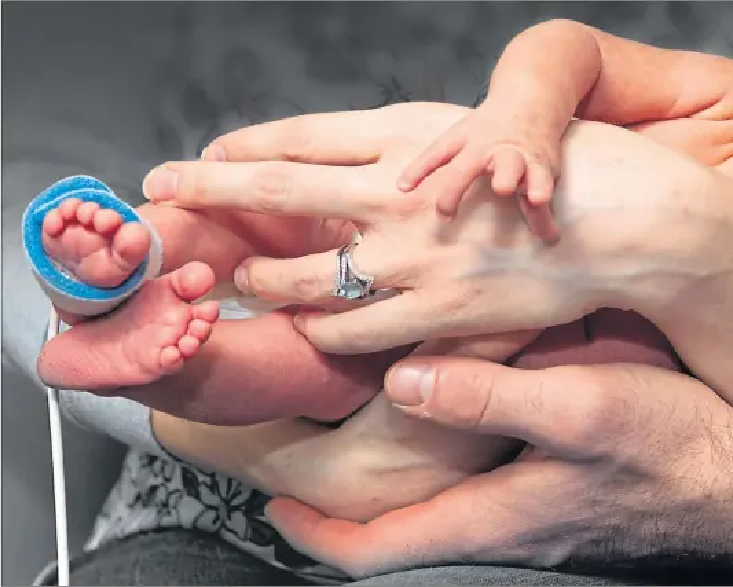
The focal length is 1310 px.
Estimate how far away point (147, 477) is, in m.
0.624
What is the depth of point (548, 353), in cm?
47.3
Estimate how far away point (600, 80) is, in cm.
49.3
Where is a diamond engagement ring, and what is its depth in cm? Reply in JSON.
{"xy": [349, 277], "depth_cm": 44.1}
